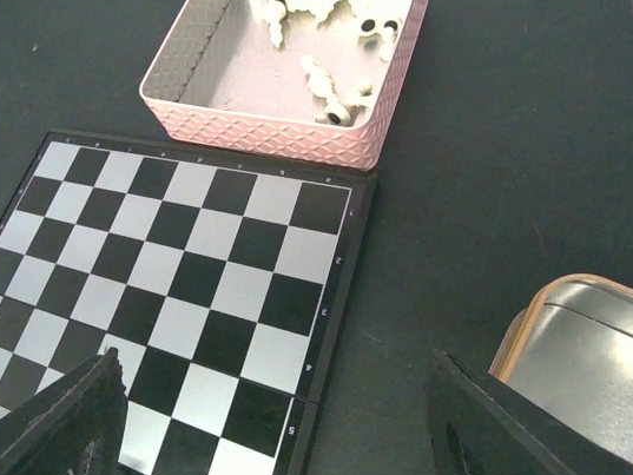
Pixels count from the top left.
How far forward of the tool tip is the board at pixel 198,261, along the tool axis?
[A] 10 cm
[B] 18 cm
B
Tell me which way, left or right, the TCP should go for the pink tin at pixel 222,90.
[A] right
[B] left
B
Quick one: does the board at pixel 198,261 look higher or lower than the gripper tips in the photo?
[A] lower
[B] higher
B
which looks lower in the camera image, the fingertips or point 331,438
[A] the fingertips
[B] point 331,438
B
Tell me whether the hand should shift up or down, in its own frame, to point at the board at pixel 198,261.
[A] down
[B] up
A
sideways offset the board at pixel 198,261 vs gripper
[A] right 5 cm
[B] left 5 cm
B
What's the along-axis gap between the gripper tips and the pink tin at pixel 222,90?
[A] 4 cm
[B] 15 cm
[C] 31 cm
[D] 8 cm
C
